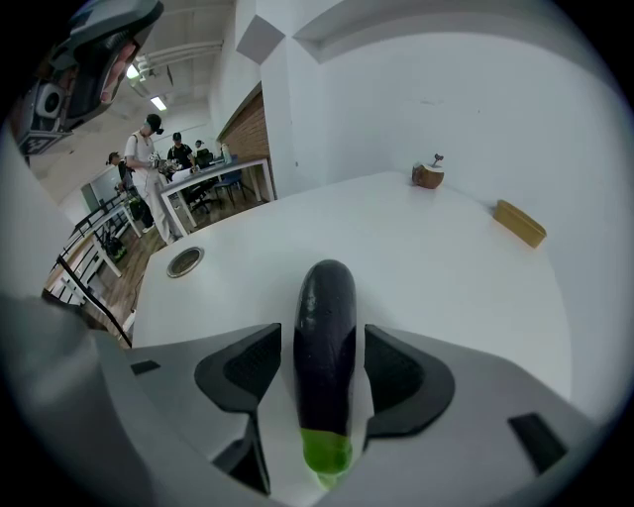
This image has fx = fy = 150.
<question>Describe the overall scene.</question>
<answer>A gripper is positioned over a white table in a bright room with white walls. A small brown object and a tan, block-like item sit toward the back of the table. In the background on the left, several people are gathered near other tables.</answer>
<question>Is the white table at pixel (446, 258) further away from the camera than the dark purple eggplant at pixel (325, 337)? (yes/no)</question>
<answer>Yes</answer>
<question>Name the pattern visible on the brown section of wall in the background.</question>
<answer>Brick-like pattern</answer>
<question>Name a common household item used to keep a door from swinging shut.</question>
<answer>A doorstop</answer>
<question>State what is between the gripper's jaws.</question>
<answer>A dark purple eggplant with a green end is between the jaws.</answer>
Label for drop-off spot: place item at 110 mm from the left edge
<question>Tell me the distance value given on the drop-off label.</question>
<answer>110 mm</answer>
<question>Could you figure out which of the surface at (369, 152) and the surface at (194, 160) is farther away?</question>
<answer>surface at (194, 160)</answer>
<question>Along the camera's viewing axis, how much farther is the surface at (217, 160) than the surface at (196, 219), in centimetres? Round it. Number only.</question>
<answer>65</answer>
